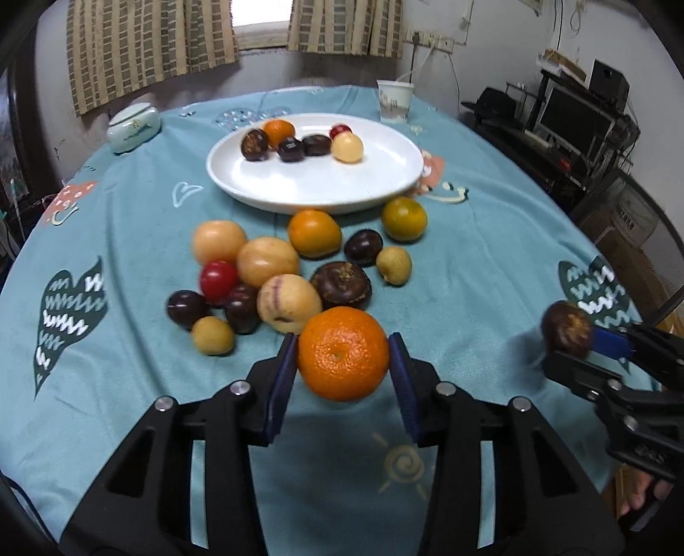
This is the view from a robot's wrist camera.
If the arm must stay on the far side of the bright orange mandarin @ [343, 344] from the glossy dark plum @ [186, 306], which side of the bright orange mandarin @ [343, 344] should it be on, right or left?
Right.
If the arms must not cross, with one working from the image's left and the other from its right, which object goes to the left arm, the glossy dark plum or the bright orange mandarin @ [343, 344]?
The glossy dark plum.
